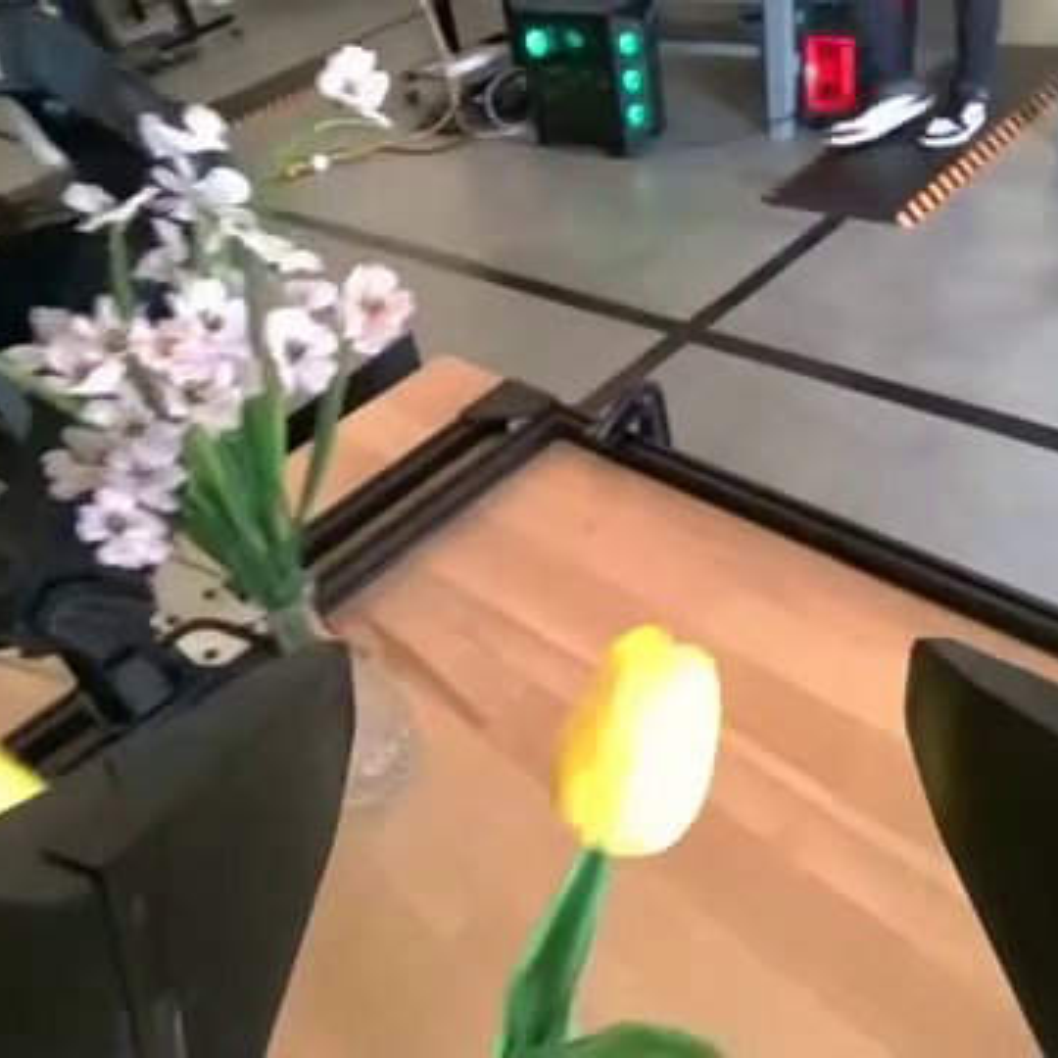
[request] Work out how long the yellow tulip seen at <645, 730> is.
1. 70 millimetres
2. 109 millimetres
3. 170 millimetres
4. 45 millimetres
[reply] 4.
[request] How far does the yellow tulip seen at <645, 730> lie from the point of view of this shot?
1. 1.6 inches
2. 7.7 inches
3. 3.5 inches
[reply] 2.
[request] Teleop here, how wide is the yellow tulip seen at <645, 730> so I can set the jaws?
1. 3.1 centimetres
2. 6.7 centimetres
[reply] 1.
